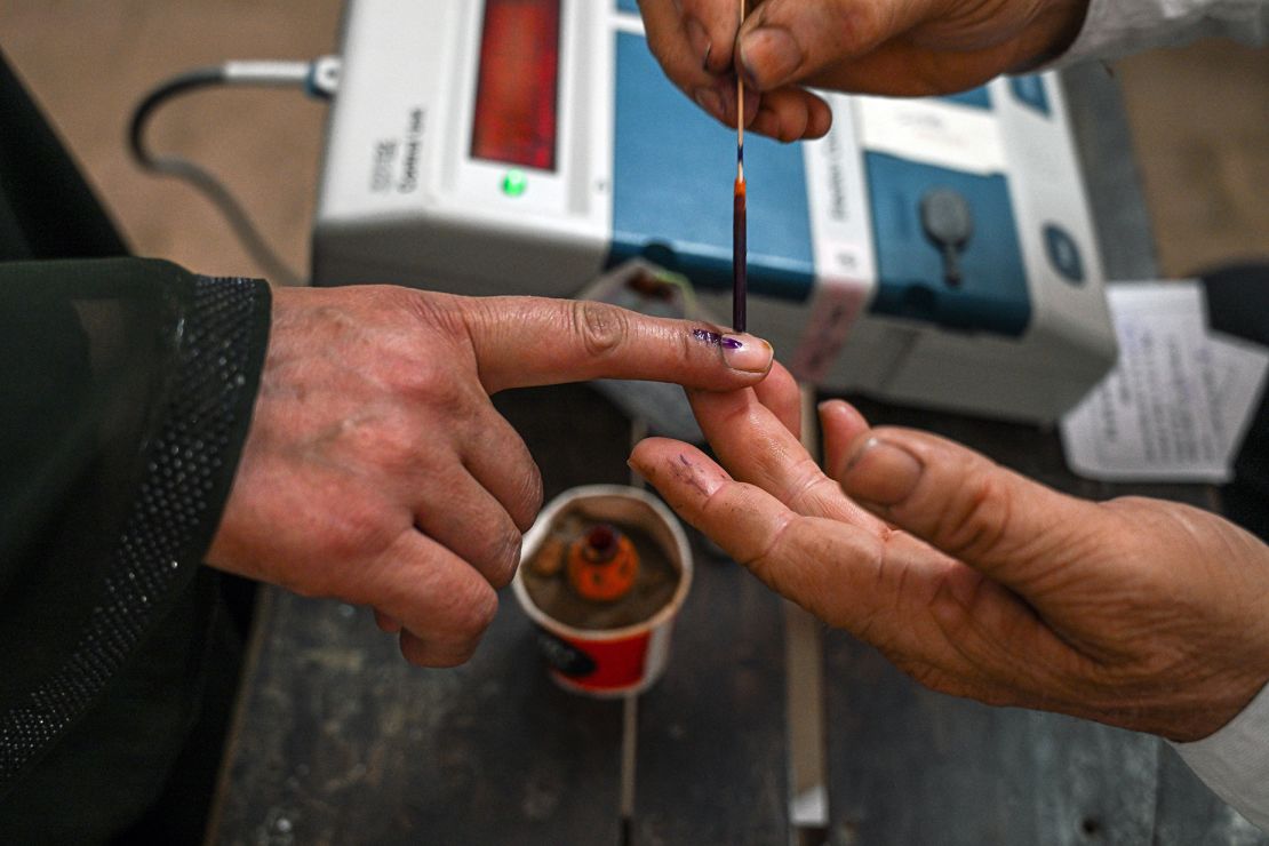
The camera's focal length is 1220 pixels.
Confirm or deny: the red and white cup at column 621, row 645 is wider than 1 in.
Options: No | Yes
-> Yes
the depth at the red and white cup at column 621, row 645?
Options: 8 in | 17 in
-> 17 in
